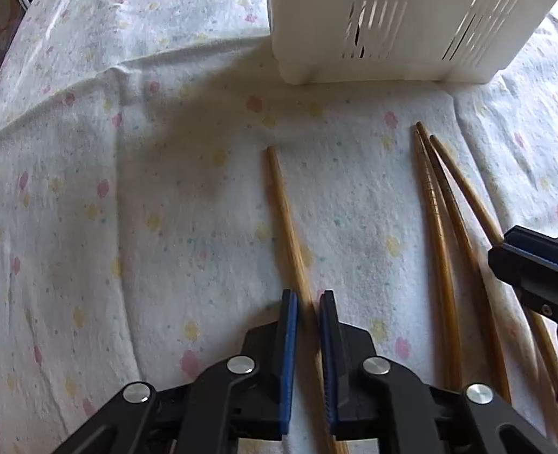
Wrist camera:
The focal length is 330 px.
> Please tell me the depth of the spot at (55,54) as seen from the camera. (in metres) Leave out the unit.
0.180
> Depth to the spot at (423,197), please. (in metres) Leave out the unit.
0.141
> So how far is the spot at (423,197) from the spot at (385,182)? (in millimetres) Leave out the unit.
19
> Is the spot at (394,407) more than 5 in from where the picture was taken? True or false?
false
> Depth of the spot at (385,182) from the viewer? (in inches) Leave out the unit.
5.7
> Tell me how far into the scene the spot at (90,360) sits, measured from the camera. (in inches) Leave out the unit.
4.9
